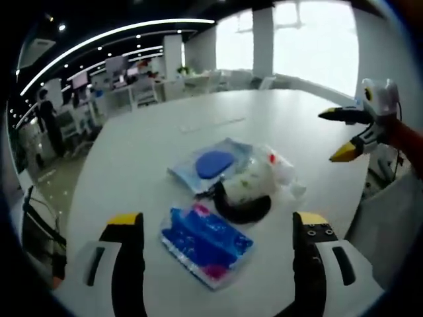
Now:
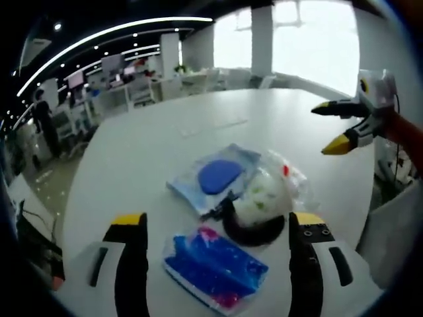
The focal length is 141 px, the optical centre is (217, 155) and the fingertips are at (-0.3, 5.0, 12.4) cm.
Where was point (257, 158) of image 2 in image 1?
[248, 150]
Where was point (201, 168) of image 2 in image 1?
[198, 158]
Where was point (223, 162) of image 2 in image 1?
[218, 153]
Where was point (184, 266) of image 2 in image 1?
[178, 238]
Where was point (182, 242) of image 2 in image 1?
[177, 214]
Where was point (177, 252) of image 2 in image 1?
[173, 225]
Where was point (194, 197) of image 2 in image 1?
[191, 181]
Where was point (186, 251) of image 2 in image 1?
[181, 223]
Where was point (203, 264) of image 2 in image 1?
[196, 235]
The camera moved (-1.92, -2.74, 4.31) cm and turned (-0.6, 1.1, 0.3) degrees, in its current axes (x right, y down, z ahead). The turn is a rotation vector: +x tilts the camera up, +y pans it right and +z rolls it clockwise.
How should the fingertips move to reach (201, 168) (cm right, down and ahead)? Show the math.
Match in image 1: (198, 158)
Lens distortion: too large to triangulate
Depth ≈ 32.3 cm
Right of the camera = (x - centre x) · depth / focal length = (201 - 217) · 32.3 / 141 = -3.7 cm
Down from the camera = (y - centre y) · depth / focal length = (168 - 155) · 32.3 / 141 = 3.0 cm
Offset = (right, down, depth) - fingertips = (-3.7, 3.0, 32.3) - (-0.3, 5.0, 12.4) = (-3.4, -2.0, 19.9) cm
Between the fingers? no
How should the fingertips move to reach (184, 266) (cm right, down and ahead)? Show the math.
Match in image 1: (178, 238)
Lens distortion: too large to triangulate
Depth ≈ 14.7 cm
Right of the camera ≈ -4.6 cm
Down from the camera ≈ 15.6 cm
Offset = (right, down, depth) - fingertips = (-4.6, 15.6, 14.7) - (-0.3, 5.0, 12.4) = (-4.3, 10.6, 2.3) cm
Between the fingers? no
